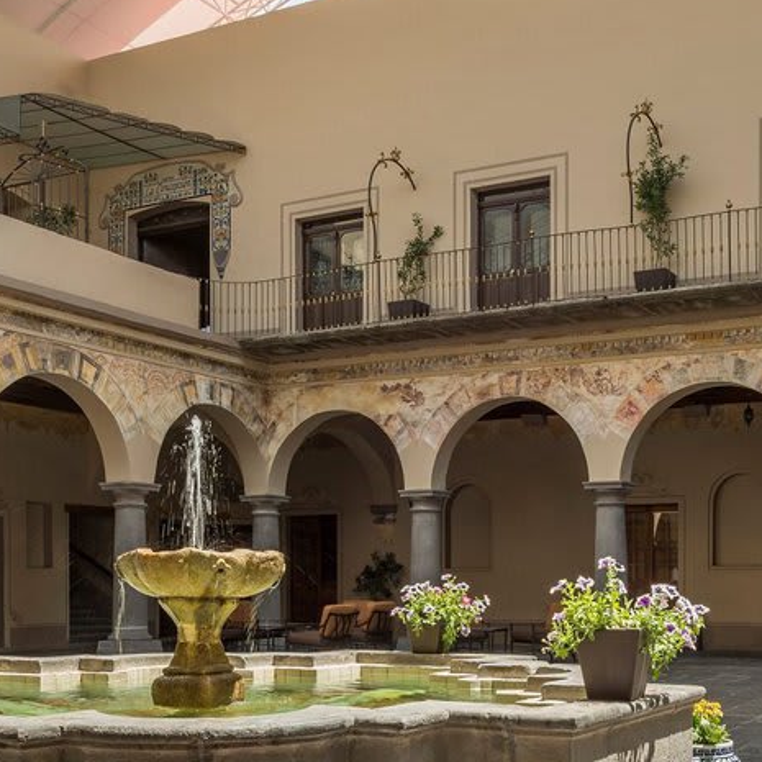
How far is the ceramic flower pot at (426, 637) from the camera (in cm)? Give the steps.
Edges: (409, 638), (443, 638)
True span ~ 24.8 cm
Apparent span = 443 - 409 = 34 px
Focal length ~ 1370 px
Distance = focal length * true span / apparent span = 1370 * 24.8 / 34 = 999.3 cm
